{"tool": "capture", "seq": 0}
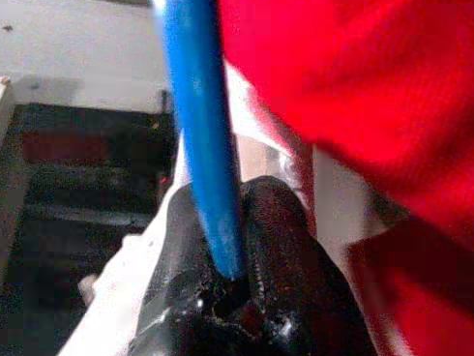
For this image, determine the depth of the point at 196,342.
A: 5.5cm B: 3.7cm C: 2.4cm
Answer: A: 5.5cm
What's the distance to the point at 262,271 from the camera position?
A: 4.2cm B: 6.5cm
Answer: B: 6.5cm
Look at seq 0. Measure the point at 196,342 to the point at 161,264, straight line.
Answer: 1.7cm
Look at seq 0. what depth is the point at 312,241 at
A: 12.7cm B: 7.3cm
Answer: B: 7.3cm
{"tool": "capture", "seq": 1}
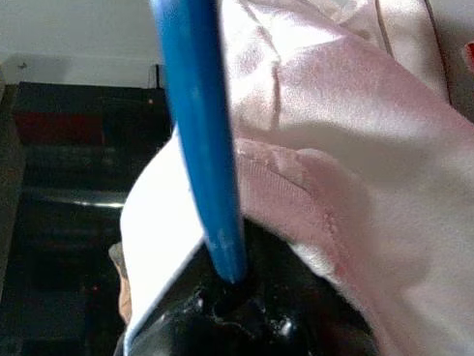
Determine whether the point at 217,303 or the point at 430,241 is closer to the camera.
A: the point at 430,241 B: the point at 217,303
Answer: B: the point at 217,303
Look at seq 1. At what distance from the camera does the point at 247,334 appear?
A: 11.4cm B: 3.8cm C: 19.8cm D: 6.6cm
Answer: D: 6.6cm
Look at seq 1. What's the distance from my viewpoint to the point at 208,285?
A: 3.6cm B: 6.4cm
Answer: B: 6.4cm
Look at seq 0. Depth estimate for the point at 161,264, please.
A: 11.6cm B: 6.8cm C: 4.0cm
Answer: B: 6.8cm
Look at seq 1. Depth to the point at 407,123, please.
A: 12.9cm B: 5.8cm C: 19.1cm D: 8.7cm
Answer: A: 12.9cm
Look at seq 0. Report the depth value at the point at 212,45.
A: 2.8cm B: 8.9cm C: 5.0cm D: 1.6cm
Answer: C: 5.0cm
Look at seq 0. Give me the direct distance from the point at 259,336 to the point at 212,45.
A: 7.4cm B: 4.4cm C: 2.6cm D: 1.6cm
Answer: B: 4.4cm
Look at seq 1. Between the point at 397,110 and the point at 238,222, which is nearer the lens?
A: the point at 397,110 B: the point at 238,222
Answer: B: the point at 238,222
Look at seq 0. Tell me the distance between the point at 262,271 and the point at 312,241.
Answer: 1.3cm
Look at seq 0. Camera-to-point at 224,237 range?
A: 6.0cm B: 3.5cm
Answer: A: 6.0cm
